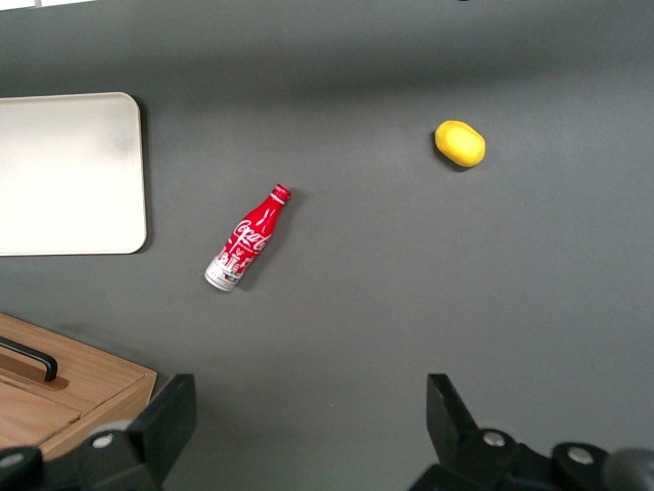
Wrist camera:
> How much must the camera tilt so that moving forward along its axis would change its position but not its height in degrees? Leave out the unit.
84
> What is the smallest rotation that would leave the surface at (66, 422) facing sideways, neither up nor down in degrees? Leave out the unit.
1
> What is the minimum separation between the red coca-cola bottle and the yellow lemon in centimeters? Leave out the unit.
23.5
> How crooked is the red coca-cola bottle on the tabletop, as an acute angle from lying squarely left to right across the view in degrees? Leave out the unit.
52
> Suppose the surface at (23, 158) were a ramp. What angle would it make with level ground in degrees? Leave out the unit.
0
